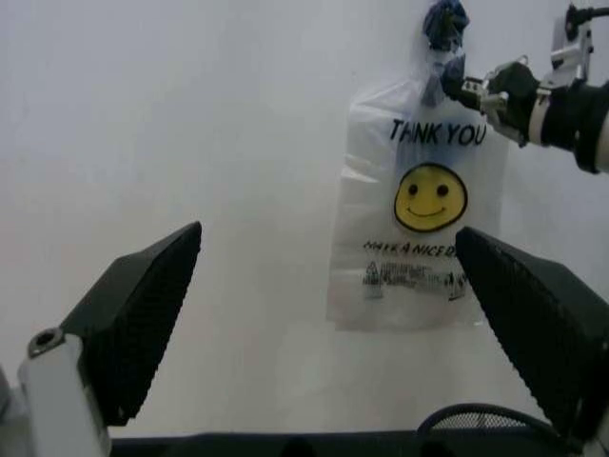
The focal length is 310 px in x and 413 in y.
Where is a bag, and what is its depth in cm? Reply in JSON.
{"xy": [422, 176], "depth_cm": 48.7}
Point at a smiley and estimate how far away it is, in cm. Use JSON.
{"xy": [432, 194], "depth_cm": 49.3}
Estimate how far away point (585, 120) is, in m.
0.295
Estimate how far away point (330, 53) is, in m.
0.463
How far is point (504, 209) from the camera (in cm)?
52.8
